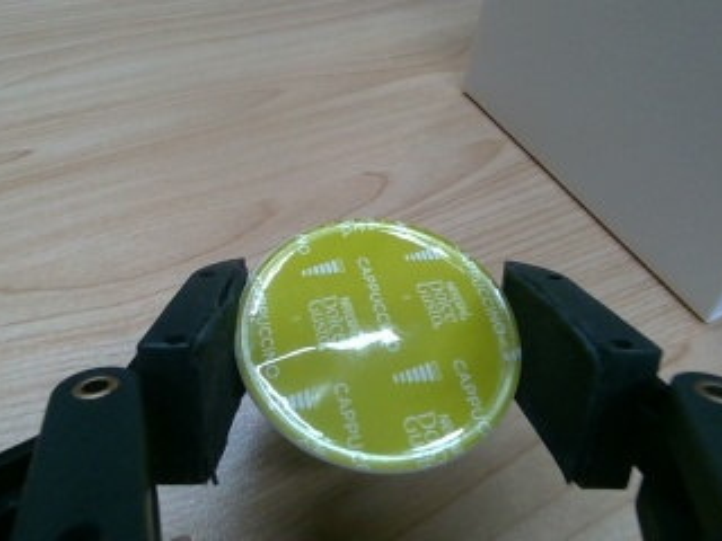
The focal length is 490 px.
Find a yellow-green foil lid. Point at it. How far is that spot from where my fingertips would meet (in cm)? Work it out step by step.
Where the fingertips would meet: pixel (369, 298), depth ≈ 11.2 cm
Yellow-green foil lid: pixel (380, 346), depth ≈ 7.9 cm
Ahead = object depth - fingertip depth = 7.9 - 11.2 = -3.3 cm
Right of the fingertips ≈ -0.1 cm
Down from the fingertips ≈ 0.6 cm
Total distance = √(ahead² + right² + down²) = √((-3.3)² + (-0.1)² + 0.6²) = 3.4 cm
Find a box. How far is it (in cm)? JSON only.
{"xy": [641, 91], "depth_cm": 13.4}
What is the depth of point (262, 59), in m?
0.219
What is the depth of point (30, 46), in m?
0.222
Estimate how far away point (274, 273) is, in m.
0.085
